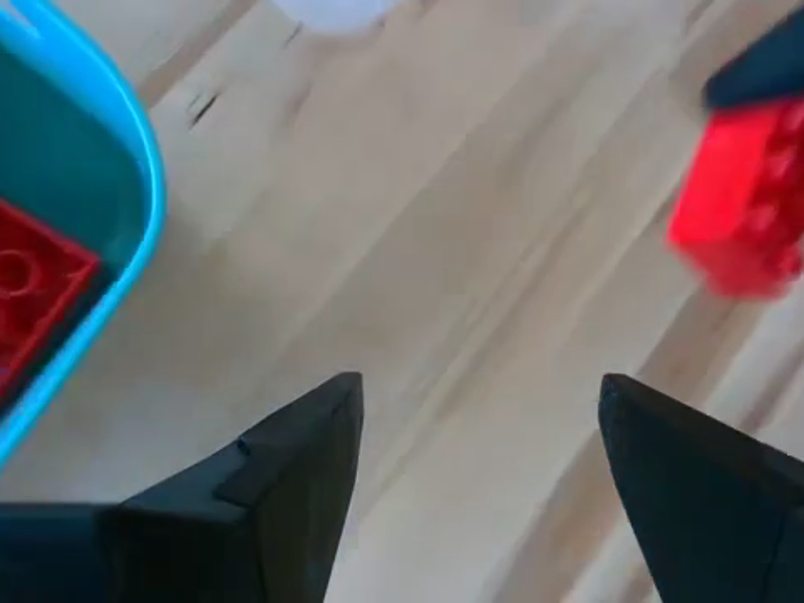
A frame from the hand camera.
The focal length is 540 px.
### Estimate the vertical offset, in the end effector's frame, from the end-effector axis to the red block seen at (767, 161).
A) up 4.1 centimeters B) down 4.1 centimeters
A) up 4.1 centimeters

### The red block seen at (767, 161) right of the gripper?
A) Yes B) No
A) Yes

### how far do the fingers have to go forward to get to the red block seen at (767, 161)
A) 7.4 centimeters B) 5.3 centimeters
A) 7.4 centimeters

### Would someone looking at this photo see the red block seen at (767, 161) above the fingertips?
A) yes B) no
A) yes

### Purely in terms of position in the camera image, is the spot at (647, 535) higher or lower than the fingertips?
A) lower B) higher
A) lower

